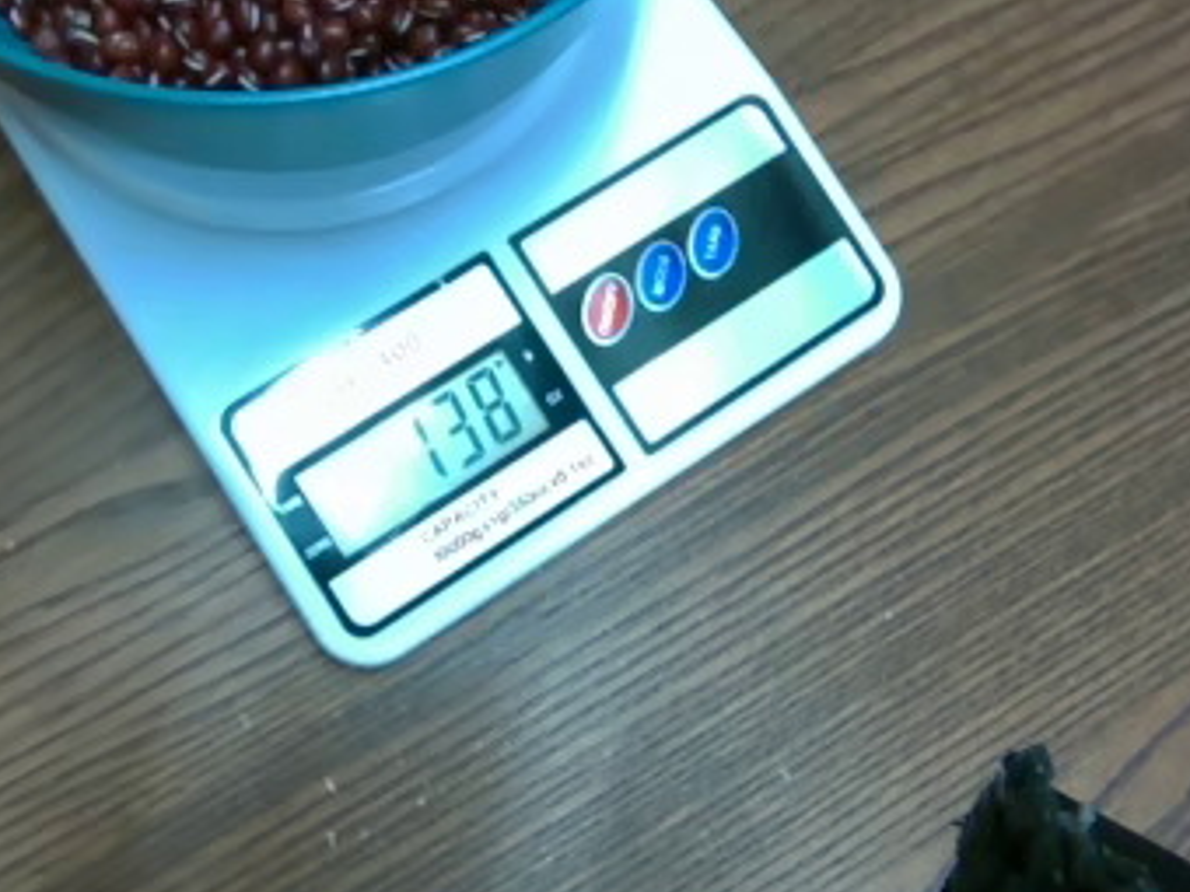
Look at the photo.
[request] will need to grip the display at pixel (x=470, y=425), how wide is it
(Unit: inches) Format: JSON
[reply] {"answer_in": 0.8}
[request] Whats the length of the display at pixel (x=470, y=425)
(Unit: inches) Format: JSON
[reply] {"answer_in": 2.0}
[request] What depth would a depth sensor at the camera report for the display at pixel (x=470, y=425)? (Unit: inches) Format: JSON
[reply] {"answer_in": 9.4}
